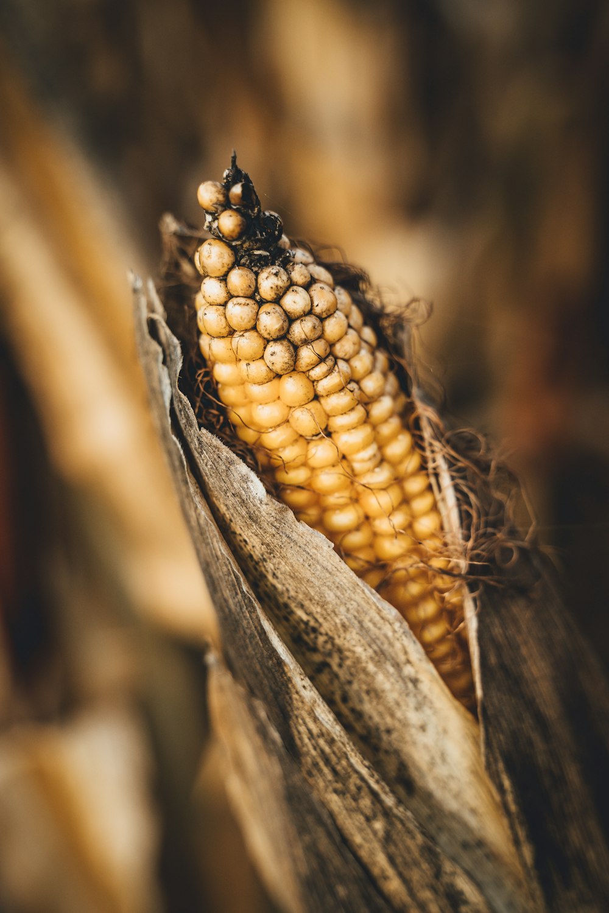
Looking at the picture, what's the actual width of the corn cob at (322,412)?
3.6 cm
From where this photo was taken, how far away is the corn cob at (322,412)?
13.2 cm
